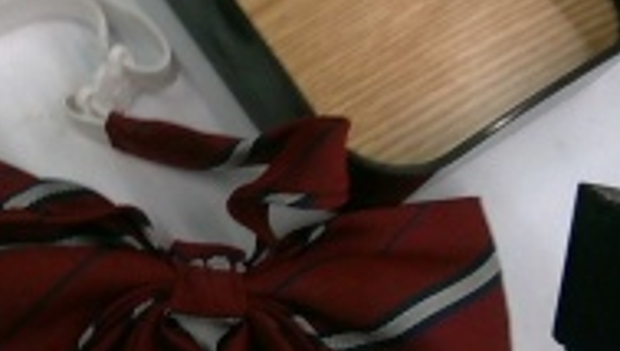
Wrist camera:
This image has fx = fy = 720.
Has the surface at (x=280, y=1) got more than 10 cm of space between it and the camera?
Yes.
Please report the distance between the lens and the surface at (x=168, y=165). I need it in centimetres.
Around 16.2 cm.
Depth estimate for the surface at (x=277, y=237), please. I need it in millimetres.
Around 147 mm.
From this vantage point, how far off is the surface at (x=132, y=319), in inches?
Around 5.4 in.
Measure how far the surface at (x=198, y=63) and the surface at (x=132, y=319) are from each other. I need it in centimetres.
Around 6.7 cm.
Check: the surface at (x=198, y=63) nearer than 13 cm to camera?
No.
